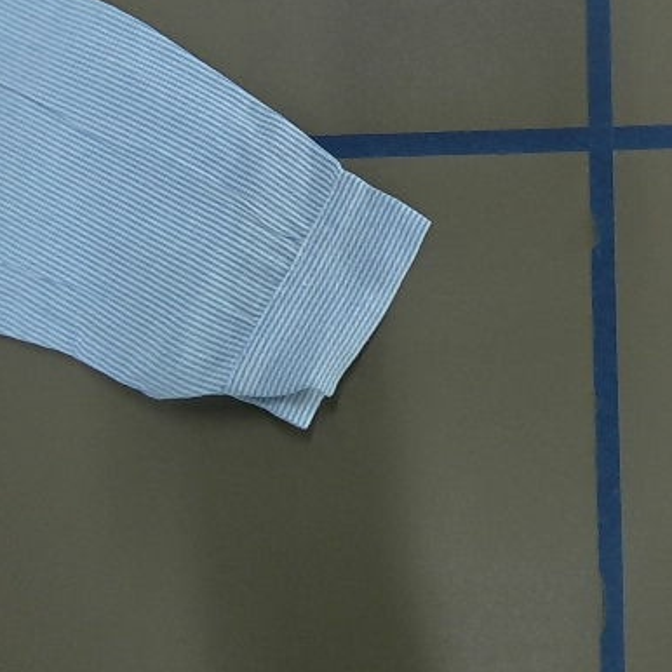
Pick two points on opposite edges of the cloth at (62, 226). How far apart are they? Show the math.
Actual size ≈ 14.4 cm
Opposite edges: (12, 335), (154, 30)
Size in the image = √((154 − 12)² + (335 − 30)²) = 336 px
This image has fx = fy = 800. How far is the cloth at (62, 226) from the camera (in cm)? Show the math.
Distance from the camera = focal length × actual size ÷ size in the image = 800 × 14.4 ÷ 336 = 34.3 cm
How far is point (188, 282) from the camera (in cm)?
33.8
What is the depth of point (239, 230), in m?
0.341
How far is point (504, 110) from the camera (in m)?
0.338
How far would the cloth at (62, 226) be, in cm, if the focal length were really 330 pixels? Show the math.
Distance from the camera = focal length × actual size ÷ size in the image = 330 × 14.4 ÷ 336 = 14.1 cm
